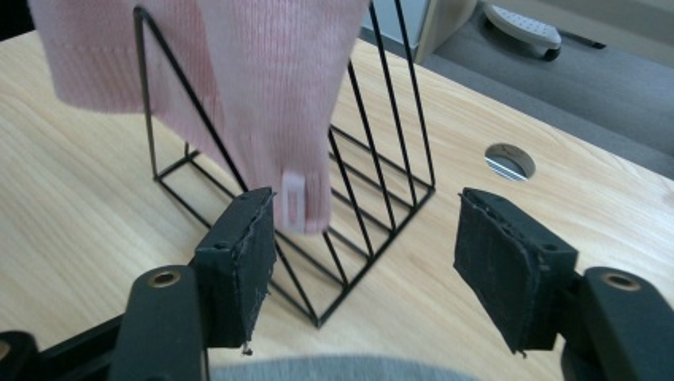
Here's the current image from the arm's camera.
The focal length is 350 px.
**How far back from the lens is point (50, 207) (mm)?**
about 277 millimetres

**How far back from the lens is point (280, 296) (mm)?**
about 246 millimetres

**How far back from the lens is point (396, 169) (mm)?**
about 326 millimetres

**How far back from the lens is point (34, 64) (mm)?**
about 388 millimetres

